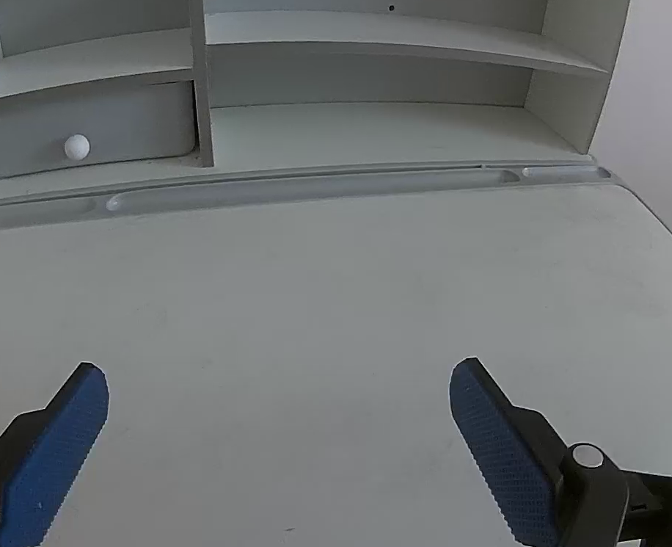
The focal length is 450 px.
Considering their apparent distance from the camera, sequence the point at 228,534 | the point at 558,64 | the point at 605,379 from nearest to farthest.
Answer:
the point at 228,534 → the point at 605,379 → the point at 558,64

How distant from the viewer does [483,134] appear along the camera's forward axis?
53.7 centimetres

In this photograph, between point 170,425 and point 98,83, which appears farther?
point 98,83

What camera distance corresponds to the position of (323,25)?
1.327 ft

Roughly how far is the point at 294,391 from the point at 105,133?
30.8 centimetres

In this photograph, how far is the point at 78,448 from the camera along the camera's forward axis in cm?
8.4

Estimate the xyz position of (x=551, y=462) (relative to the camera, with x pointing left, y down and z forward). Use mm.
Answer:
(-42, 36, 74)

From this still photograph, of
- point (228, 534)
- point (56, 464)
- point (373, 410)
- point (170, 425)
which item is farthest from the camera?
point (373, 410)

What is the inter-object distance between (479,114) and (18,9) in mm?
612

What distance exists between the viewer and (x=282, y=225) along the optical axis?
1.199 feet

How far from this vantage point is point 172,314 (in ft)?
0.934

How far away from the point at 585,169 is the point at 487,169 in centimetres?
16.0

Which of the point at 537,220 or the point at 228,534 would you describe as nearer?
the point at 228,534

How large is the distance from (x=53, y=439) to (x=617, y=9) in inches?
24.99

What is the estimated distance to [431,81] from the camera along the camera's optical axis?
1.866 feet

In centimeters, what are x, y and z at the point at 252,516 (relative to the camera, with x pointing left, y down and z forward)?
(3.8, 12.2, 19.9)

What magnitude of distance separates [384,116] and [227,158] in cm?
22.1

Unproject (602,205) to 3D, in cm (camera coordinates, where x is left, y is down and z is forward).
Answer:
(-31.0, -7.1, 44.9)

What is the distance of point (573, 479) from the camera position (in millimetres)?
70

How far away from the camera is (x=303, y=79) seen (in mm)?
523

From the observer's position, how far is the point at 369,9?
47.9 cm

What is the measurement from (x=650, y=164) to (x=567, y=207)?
68.6 cm

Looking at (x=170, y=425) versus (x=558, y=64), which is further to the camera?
(x=558, y=64)
